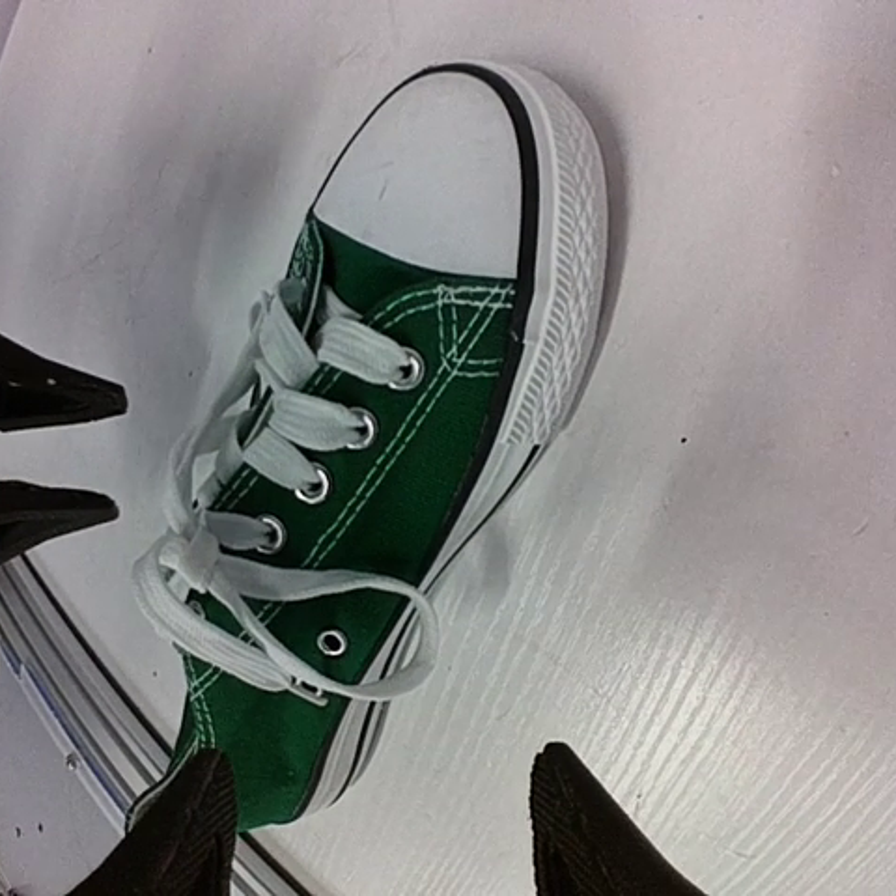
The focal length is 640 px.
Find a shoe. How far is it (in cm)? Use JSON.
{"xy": [407, 378], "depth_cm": 14.1}
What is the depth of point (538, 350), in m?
0.138
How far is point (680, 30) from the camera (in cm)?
13.3
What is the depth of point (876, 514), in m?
0.115
